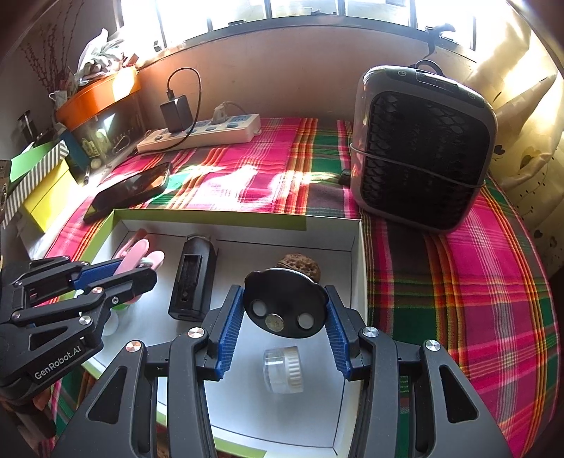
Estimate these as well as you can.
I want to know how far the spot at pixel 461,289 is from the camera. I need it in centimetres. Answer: 12.9 cm.
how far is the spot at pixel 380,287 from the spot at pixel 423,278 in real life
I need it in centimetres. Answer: 3.9 cm.
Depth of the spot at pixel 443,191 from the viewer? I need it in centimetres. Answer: 12.8 cm.
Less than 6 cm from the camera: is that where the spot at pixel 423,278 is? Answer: No.
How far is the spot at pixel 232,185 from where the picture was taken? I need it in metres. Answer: 0.236 m.
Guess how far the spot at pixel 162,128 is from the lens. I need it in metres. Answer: 0.487 m.
